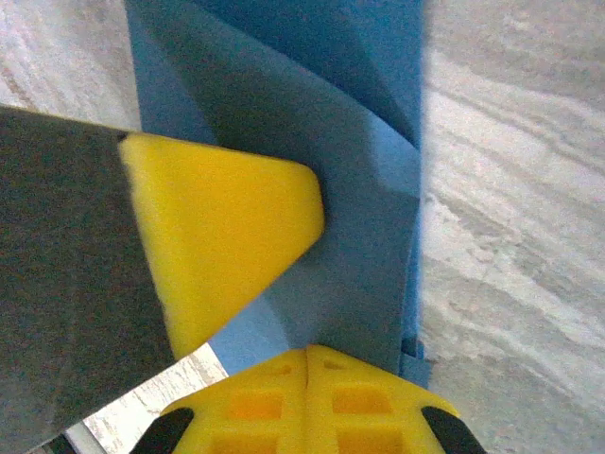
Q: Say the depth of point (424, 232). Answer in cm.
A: Approximately 7.0 cm
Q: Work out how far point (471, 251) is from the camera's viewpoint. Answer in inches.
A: Approximately 2.6 in
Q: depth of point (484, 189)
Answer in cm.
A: Approximately 6.2 cm
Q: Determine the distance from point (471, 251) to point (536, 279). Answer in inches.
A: Approximately 0.4 in
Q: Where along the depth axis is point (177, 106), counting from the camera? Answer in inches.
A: Approximately 4.2 in
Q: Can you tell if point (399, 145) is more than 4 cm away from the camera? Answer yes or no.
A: Yes
